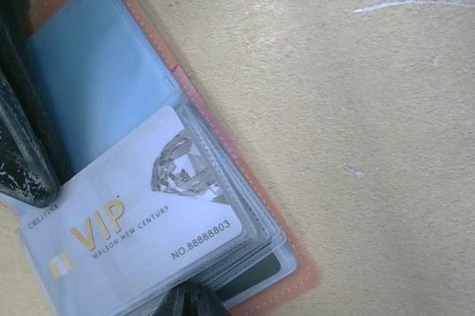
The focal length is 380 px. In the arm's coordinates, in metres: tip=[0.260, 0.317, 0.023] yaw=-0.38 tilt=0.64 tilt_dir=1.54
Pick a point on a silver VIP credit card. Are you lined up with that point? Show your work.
Silver VIP credit card: pixel (144, 214)
Going straight down, the gripper lands at: (203, 262)
Error right in the image ≈ -0.018 m
Error up in the image ≈ 0.025 m
Image right, in the arm's axes = (cos(yaw), sin(yaw)) = (cos(-0.38), sin(-0.38)) = (0.929, -0.371)
Image up, in the arm's axes = (-sin(yaw), cos(yaw)) = (0.371, 0.929)
Move = error right × image right + error up × image up = -0.018 × (0.929, -0.371) + 0.025 × (0.371, 0.929) = (-0.007, 0.030) m
New position = tip + move = (0.260, 0.317) + (-0.007, 0.030) = (0.253, 0.347) m
Length of the move = √((-0.007)² + 0.030²) = 0.031 m
Lined up (within 0.02 m)? 0.031 ≥ 0.02, so no
